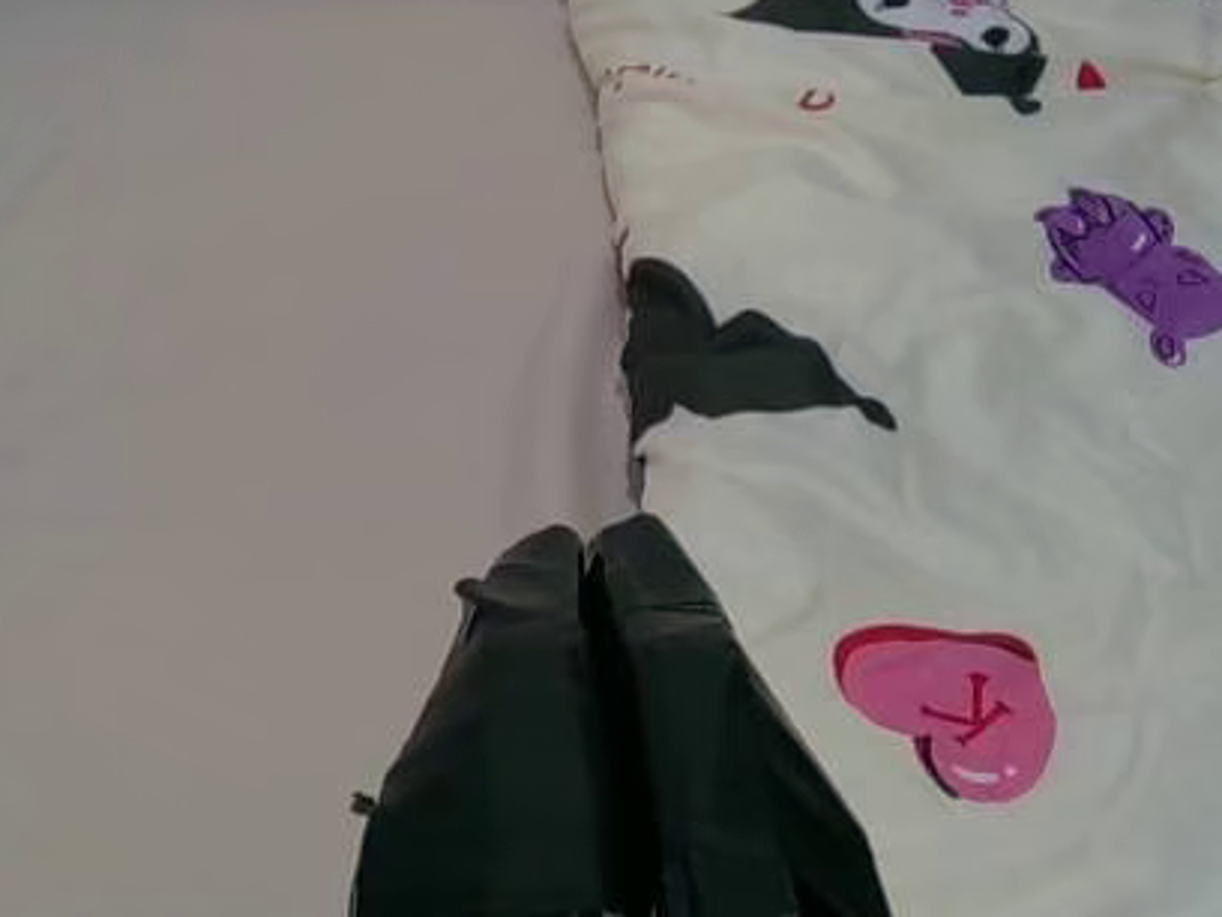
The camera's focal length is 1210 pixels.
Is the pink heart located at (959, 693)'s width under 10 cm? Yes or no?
yes

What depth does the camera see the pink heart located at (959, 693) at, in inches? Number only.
15.4

